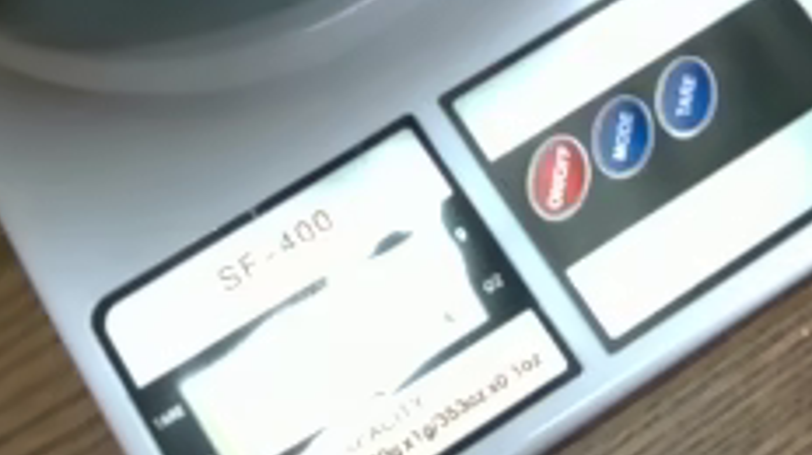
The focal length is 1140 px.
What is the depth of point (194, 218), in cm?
20.5
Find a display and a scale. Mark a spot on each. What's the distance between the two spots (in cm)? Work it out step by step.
Display: at (337, 341), depth ≈ 19.8 cm
Scale: at (390, 218), depth ≈ 20.5 cm
Difference across the image ≈ 2.3 cm
Depth difference = 20.5 − 19.8 = 0.7 cm
Straight-line distance = √(difference across the image² + depth difference²) = √(2.3² + 0.7²) = 2.4 cm
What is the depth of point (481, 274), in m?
0.20
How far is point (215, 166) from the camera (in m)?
0.21
